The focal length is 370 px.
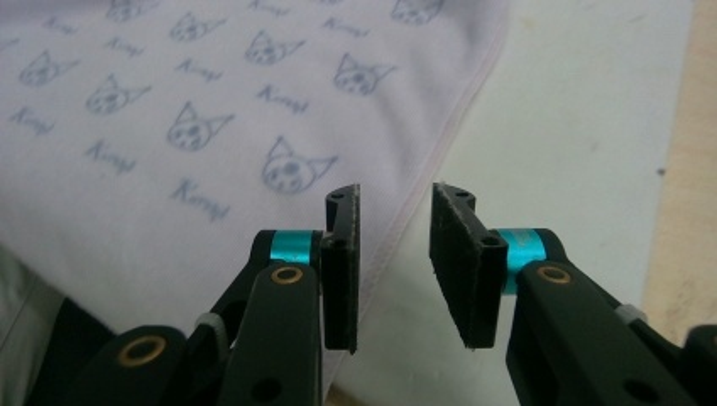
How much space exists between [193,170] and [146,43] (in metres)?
0.102

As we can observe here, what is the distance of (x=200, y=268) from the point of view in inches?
4.66

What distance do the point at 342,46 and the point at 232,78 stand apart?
5.8cm

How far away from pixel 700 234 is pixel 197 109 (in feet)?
0.728

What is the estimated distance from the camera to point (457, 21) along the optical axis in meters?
0.195

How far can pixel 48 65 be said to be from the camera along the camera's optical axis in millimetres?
201

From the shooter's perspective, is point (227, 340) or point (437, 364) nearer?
point (227, 340)

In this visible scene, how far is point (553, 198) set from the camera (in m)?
0.137

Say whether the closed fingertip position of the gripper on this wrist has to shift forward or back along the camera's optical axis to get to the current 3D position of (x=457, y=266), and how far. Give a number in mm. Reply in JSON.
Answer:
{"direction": "back", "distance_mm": 29}

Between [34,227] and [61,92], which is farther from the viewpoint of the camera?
[61,92]

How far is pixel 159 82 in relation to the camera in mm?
186

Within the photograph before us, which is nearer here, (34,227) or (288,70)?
(34,227)

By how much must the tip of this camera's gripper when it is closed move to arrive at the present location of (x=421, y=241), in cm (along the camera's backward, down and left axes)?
(-2.1, 0.7, -1.4)

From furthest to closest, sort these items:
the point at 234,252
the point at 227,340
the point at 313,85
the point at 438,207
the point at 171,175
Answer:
the point at 313,85, the point at 171,175, the point at 234,252, the point at 438,207, the point at 227,340

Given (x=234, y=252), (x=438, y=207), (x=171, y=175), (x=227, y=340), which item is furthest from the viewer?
(x=171, y=175)

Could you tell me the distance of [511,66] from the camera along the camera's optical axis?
0.174 metres

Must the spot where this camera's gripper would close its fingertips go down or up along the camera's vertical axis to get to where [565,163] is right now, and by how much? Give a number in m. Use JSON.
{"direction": "up", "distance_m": 0.022}

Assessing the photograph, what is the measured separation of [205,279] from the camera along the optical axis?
4.49 inches

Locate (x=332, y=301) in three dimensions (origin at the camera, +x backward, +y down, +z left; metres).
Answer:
(-0.075, 0.020, 0.005)

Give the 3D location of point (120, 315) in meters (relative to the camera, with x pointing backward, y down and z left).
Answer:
(-0.109, 0.034, 0.071)

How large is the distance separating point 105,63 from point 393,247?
0.615 feet

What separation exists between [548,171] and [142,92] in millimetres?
192

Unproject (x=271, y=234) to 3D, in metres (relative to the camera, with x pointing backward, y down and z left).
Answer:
(-0.081, 0.007, 0.019)

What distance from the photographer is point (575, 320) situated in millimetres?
57

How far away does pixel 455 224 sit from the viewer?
0.086m

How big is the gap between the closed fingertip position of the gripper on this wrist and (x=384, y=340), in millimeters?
38
